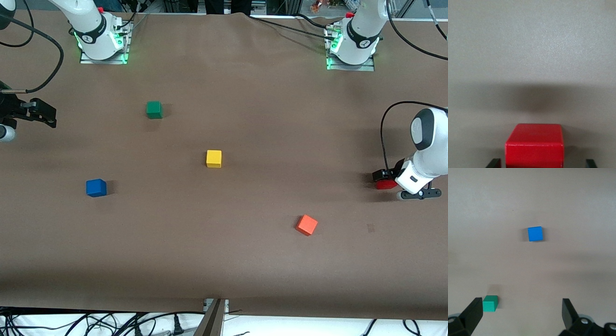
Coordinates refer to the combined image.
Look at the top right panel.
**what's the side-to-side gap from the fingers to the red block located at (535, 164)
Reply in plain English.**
The lateral offset of the red block located at (535, 164) from the gripper fingertips is 6 millimeters left.

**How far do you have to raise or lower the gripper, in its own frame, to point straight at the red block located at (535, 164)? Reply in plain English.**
In the end effector frame, the vertical misalignment between the approach axis and the red block located at (535, 164) is 12 millimeters up.

